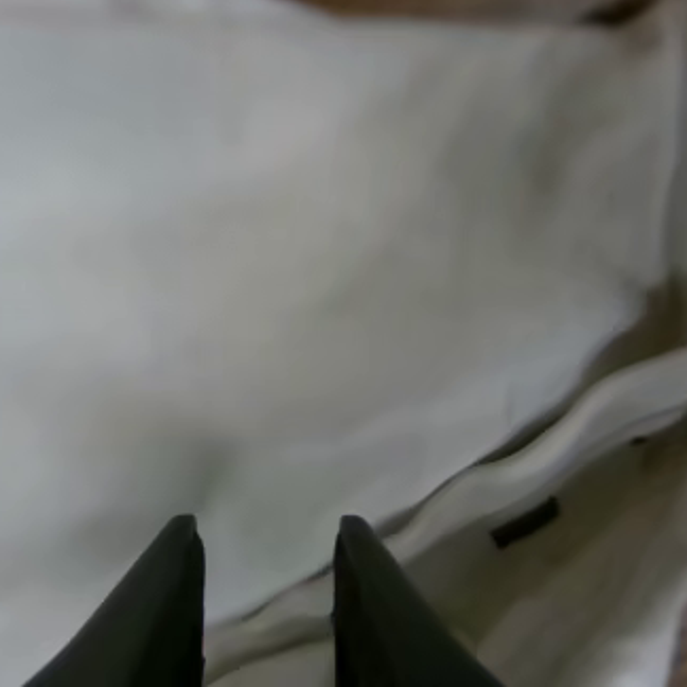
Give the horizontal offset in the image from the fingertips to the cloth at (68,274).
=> left: 4.0cm
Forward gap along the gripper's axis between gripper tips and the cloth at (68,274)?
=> 5.6cm
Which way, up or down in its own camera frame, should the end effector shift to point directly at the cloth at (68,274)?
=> up
